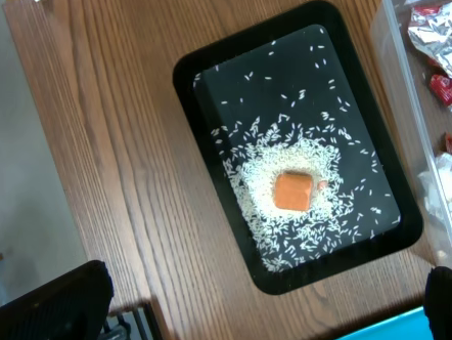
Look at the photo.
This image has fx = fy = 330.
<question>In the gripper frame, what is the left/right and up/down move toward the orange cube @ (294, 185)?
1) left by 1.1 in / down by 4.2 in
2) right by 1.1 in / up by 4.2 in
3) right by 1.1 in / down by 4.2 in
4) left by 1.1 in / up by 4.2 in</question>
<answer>3</answer>
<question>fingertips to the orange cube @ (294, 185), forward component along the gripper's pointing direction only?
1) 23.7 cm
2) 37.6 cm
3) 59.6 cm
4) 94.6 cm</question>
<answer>1</answer>
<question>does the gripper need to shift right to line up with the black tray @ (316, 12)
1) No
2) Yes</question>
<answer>2</answer>
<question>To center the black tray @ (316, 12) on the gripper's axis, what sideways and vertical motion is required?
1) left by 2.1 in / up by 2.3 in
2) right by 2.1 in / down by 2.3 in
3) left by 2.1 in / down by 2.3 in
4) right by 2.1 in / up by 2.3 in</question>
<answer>4</answer>
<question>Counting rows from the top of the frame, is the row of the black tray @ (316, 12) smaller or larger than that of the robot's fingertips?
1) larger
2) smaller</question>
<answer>2</answer>
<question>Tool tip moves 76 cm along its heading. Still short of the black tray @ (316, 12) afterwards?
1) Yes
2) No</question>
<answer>2</answer>
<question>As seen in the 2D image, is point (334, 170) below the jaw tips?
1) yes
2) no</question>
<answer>2</answer>
